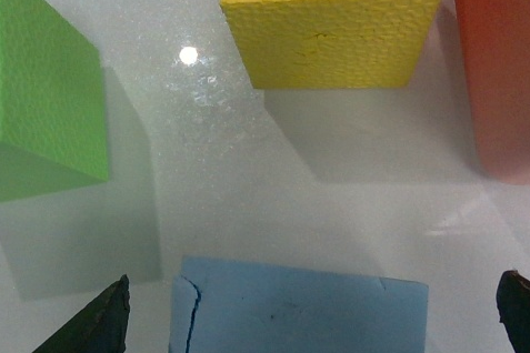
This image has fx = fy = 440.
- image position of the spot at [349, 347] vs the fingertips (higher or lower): Lower.
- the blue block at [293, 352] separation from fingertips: 1.5 cm.
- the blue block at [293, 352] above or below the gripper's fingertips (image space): Below.
